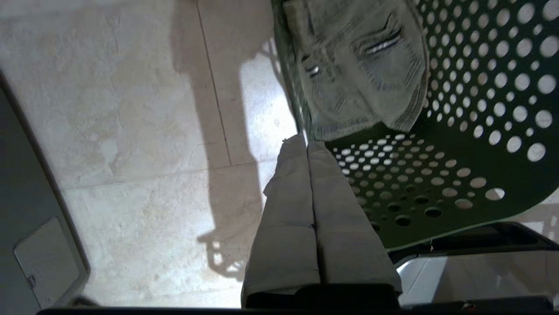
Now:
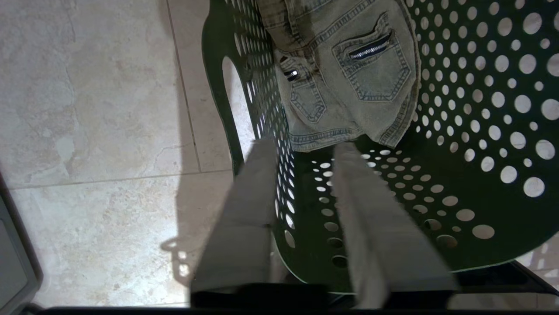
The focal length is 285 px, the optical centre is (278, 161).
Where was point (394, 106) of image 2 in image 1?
[406, 94]
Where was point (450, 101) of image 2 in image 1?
[458, 86]
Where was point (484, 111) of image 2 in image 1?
[489, 91]
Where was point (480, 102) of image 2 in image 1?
[484, 84]
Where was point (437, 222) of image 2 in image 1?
[453, 190]
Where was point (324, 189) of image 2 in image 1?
[348, 171]
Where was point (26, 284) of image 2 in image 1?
[78, 277]
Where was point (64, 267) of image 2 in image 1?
[109, 260]
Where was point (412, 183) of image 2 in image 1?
[428, 160]
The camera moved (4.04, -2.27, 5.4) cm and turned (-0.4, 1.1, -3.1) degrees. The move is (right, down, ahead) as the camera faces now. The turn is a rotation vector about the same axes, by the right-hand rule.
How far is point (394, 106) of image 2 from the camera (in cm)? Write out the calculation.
In image 1: (406, 94)
Lens distortion: small
Without the rotation = (406, 94) rotated by (0.4, -1.1, 3.1) degrees = (403, 99)
Disparity in x = 403 − 394 = 9 px, too small to triangulate
Depth ≈ 45.4 cm
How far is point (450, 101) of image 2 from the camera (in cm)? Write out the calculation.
In image 1: (458, 86)
Lens distortion: small
Without the rotation = (458, 86) rotated by (0.4, -1.1, 3.1) degrees = (455, 94)
Disparity in y = 94 − 101 = -7 px, too small to triangulate
Depth ≈ 38.4 cm
